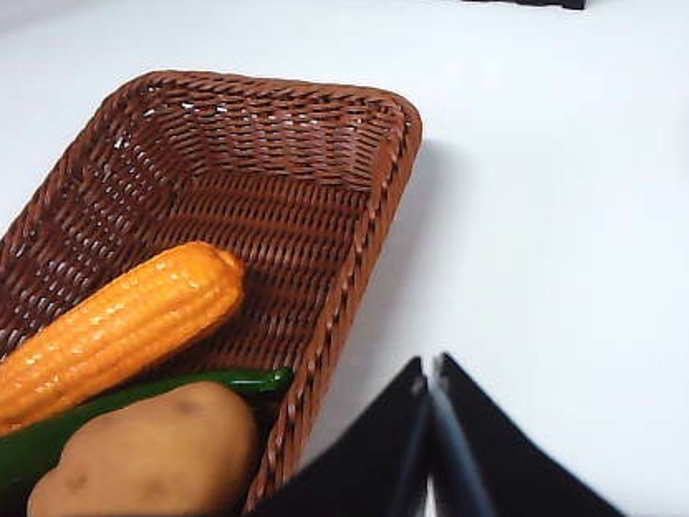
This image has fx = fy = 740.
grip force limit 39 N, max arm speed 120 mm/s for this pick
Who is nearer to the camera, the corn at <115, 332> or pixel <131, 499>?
That's pixel <131, 499>.

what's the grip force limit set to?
39 N

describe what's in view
A brown woven basket on a white surface holds a yellow-orange corn cob, a long green vegetable and a potato, with dark gripper fingers at the bottom edge.

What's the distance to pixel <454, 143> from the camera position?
Somewhere near 0.474 m.

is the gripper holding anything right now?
no, it's empty

